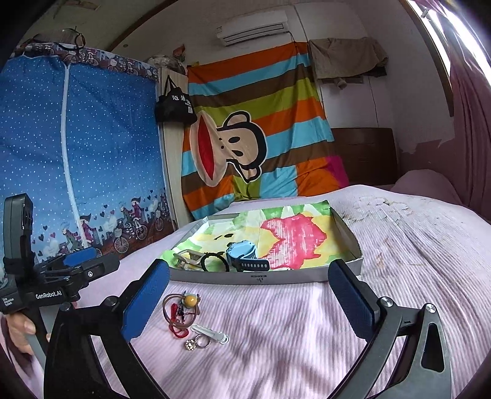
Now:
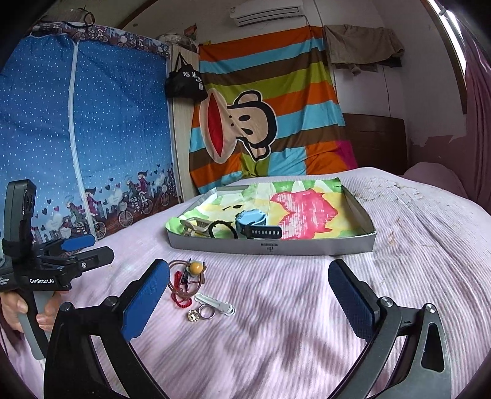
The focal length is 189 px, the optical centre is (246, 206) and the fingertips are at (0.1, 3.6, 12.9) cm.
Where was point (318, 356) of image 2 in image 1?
[306, 379]
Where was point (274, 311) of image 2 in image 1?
[264, 339]
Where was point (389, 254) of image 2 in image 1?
[377, 277]
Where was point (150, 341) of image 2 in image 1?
[152, 369]
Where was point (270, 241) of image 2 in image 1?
[259, 273]
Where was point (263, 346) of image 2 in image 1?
[255, 371]
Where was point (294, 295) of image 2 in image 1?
[283, 324]
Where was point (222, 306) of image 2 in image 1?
[217, 335]
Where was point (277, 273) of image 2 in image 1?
[266, 303]
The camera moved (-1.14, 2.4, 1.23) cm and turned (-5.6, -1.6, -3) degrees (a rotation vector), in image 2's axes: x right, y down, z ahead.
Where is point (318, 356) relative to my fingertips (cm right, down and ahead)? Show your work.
Same point in image 1: (306, 379)
Lens distortion: too large to triangulate
Depth ≈ 11.9 cm
Right of the camera ≈ 6.4 cm
Down from the camera ≈ 13.3 cm
From the fingertips = (right, down, depth) - fingertips = (6.4, 13.3, 11.9) - (0.1, 3.6, 12.9) = (6.3, 9.7, -1.0) cm
Between the fingers? no
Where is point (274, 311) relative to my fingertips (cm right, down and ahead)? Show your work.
Same point in image 1: (264, 339)
Lens distortion: too large to triangulate
Depth ≈ 17.9 cm
Right of the camera ≈ 3.0 cm
Down from the camera ≈ 11.2 cm
From the fingertips = (right, down, depth) - fingertips = (3.0, 11.2, 17.9) - (0.1, 3.6, 12.9) = (2.9, 7.6, 5.0) cm
Between the fingers? no
